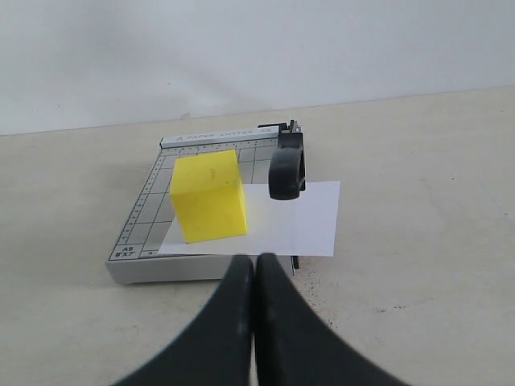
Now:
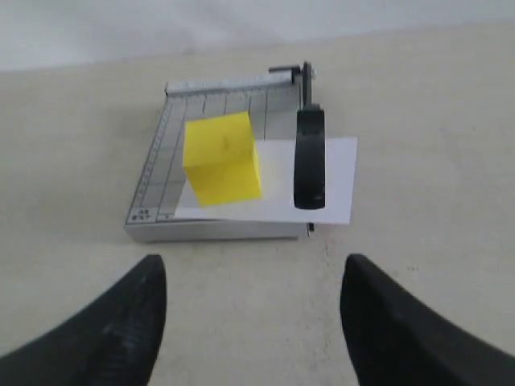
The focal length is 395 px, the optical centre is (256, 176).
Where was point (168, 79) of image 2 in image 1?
[163, 136]
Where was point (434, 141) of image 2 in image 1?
[417, 188]
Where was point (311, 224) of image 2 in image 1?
[295, 258]
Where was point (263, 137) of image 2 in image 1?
[250, 182]
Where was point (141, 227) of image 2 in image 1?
[123, 263]
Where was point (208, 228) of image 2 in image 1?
[191, 265]
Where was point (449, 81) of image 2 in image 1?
[428, 138]
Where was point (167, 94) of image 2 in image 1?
[162, 147]
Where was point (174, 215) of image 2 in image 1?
[158, 251]
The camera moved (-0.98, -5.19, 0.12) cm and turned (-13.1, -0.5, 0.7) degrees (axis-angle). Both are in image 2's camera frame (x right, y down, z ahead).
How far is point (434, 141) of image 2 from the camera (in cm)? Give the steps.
Match in image 1: (417, 188)
Lens distortion: small
With the camera's turn undone = (417, 188) rotated by (13.1, 0.5, -0.7) degrees = (424, 94)
Parallax in y = 94 - 141 = -47 px
Pixels from centre = 94 - 176 = -82 px
Depth = (focal length × move down - pixels from centre × move ahead) / parallax = (395 × (-5.19) - (-82) × 0.12) / (-47) = (-2050.05 - (-9.84)) / (-47) = -2040.21 / (-47) = 43.4 cm
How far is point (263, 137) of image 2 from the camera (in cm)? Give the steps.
Match in image 1: (250, 182)
Lens distortion: small
With the camera's turn undone = (250, 182) rotated by (13.1, 0.5, -0.7) degrees = (253, 90)
Parallax in y = 90 - 137 = -47 px
Pixels from centre = 90 - 176 = -86 px
Depth = (focal length × move down - pixels from centre × move ahead) / parallax = (395 × (-5.19) - (-86) × 0.12) / (-47) = (-2050.05 - (-10.32)) / (-47) = -2039.73 / (-47) = 43.4 cm
